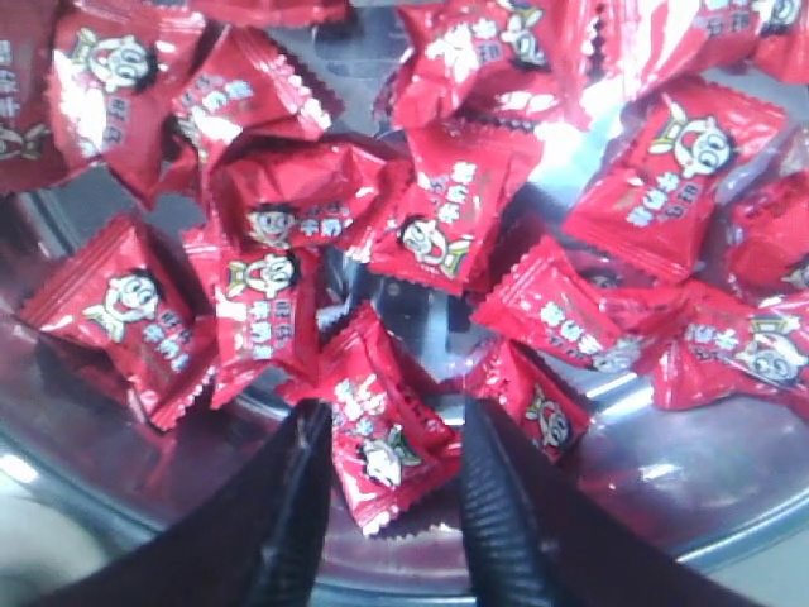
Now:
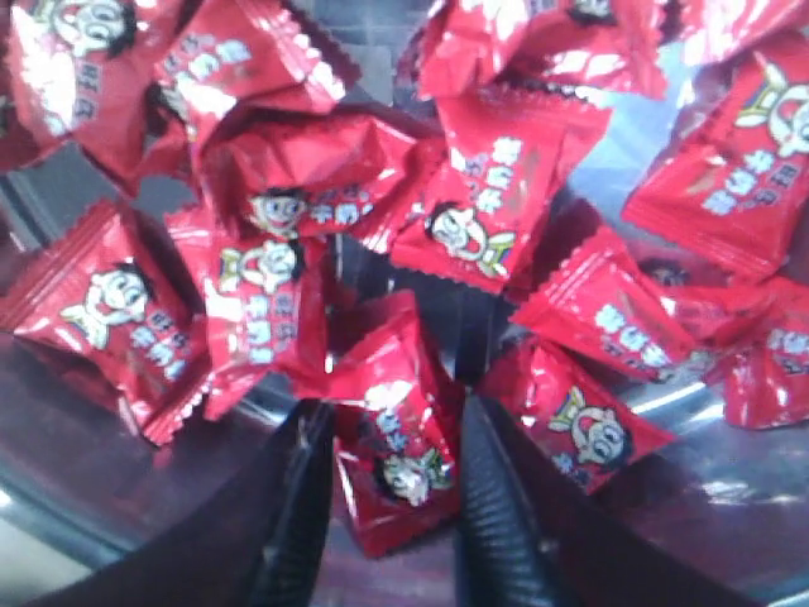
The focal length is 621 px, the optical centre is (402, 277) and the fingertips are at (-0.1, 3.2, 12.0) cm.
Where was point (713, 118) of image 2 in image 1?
[632, 146]
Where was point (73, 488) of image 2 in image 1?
[89, 469]
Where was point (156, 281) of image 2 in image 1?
[165, 285]
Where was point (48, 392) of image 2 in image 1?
[65, 386]
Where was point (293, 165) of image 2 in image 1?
[282, 184]
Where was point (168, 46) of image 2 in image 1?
[184, 84]
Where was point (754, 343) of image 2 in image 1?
[674, 336]
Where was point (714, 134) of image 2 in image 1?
[633, 160]
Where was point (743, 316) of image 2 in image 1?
[661, 311]
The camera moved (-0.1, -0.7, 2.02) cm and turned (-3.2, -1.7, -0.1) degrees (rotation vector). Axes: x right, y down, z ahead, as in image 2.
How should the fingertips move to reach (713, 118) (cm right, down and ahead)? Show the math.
Match in image 1: (632, 146)
Lens distortion: small
Without the rotation = (632, 146) rotated by (3.2, 1.7, 0.1) degrees = (657, 108)
Disparity in x = 657 − 713 = -56 px
Pixels from centre = 657 − 402 = 255 px
Depth = (focal length × move right − pixels from centre × move ahead) ÷ disparity = (621 × (-0.1) − 255 × 2.02) ÷ (-56) = (-62.1 − 515.1) ÷ (-56) = -577.2 ÷ (-56) = 10.3 cm
Right of the camera = (x − centre x) × depth ÷ focal length = (713 − 402) × 10.3 ÷ 621 = 5.2 cm
Down from the camera = (y − centre y) × depth ÷ focal length = (118 − 277) × 10.3 ÷ 621 = -2.6 cm
Offset = (right, down, depth) − fingertips = (5.2, -2.6, 10.3) − (-0.1, 3.2, 12.0) = (5.3, -5.8, -1.7) cm
If I closed now, would that point be between the fingertips? no
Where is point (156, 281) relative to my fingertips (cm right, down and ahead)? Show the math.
Match in image 1: (165, 285)
Lens distortion: small
Without the rotation = (165, 285) rotated by (3.2, 1.7, 0.1) degrees = (186, 250)
Disparity in y = 250 − 281 = -31 px
Pixels from centre = 250 − 277 = -27 px
Depth = (focal length × move down − pixels from centre × move ahead) ÷ disparity = (621 × (-0.7) − (-27) × 2.02) ÷ (-31) = (-434.7 − (-54.54)) ÷ (-31) = -380.16 ÷ (-31) = 12.3 cm
Right of the camera = (x − centre x) × depth ÷ focal length = (156 − 402) × 12.3 ÷ 621 = -4.9 cm
Down from the camera = (y − centre y) × depth ÷ focal length = (281 − 277) × 12.3 ÷ 621 = 0.1 cm
Offset = (right, down, depth) − fingertips = (-4.9, 0.1, 12.3) − (-0.1, 3.2, 12.0) = (-4.8, -3.1, 0.3) cm
If I closed now, would that point be between the fingertips? no
